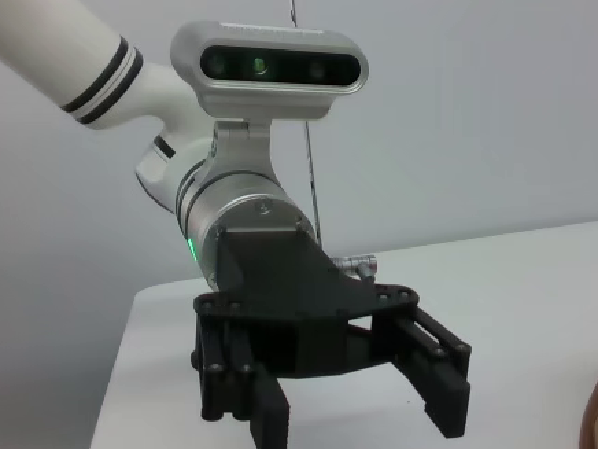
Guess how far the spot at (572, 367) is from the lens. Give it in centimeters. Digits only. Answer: 53.5
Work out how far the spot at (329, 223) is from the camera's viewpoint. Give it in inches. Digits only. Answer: 33.5
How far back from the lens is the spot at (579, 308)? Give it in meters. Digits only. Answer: 0.638
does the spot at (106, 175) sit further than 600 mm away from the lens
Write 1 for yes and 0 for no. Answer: 1
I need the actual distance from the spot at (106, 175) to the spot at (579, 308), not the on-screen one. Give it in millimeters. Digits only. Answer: 457
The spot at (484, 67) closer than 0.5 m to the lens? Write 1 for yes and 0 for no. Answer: 0
